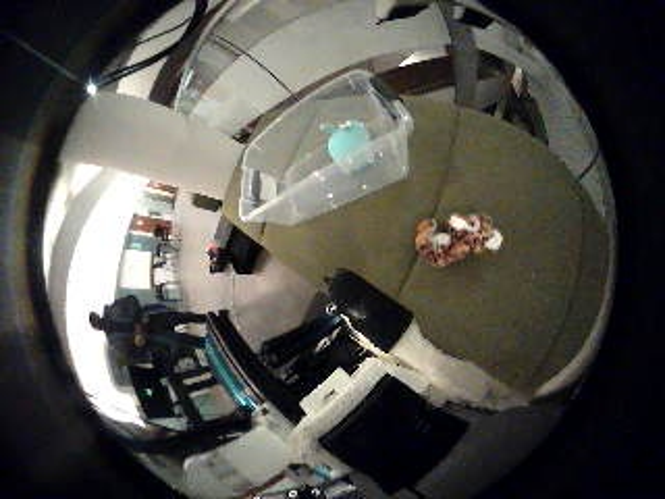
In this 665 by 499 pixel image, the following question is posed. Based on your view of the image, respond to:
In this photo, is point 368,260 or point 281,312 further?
point 281,312

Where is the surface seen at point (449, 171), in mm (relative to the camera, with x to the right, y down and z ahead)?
(308, -190, 313)

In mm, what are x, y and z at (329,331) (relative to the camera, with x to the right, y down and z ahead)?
(-2, 242, 406)

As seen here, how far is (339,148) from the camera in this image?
374 millimetres

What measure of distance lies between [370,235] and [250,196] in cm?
38.2

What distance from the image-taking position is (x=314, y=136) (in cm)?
46.5

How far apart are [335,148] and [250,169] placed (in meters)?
0.30

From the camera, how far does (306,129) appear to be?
17.28 inches

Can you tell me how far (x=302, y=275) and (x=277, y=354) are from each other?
288 mm

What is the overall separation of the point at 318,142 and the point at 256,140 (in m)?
0.22

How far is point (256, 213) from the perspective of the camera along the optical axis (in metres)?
0.36

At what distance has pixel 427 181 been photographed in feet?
1.12

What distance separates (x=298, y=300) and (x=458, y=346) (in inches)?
39.27

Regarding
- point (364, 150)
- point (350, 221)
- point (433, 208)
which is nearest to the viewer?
point (364, 150)

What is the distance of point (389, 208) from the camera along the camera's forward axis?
0.39m

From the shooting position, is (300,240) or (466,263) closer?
(466,263)

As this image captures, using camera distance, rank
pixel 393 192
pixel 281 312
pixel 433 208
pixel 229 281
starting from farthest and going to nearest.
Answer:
pixel 229 281, pixel 281 312, pixel 393 192, pixel 433 208

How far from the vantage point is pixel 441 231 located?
1.053 ft

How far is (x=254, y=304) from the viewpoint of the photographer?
1350 millimetres

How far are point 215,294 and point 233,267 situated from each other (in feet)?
3.48

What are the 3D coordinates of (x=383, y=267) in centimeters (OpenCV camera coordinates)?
(13.6, 5.5, 38.3)

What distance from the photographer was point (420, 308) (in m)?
0.33

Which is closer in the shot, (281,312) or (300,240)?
(300,240)
